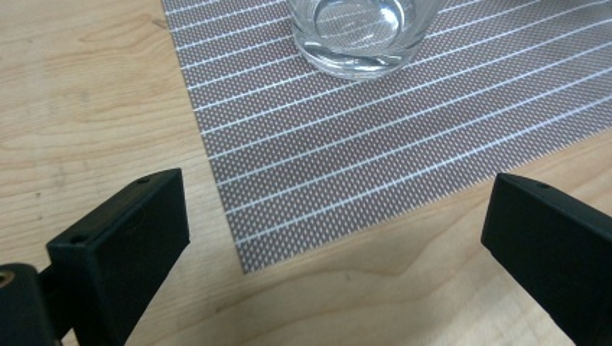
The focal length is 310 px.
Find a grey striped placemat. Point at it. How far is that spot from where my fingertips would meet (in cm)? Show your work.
Where the fingertips would meet: at (332, 194), depth ≈ 11.4 cm
Grey striped placemat: at (337, 152), depth ≈ 13.6 cm
Ahead = object depth - fingertip depth = 13.6 - 11.4 = 2.2 cm
Right of the fingertips ≈ 0.4 cm
Down from the fingertips ≈ -1.7 cm
Distance = sqrt(ahead^2 + right^2 + down^2) = sqrt(2.2^2 + 0.4^2 + (-1.7)^2) = 2.8 cm
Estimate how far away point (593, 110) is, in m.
0.14
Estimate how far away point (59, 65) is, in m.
0.15
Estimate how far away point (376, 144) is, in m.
0.14
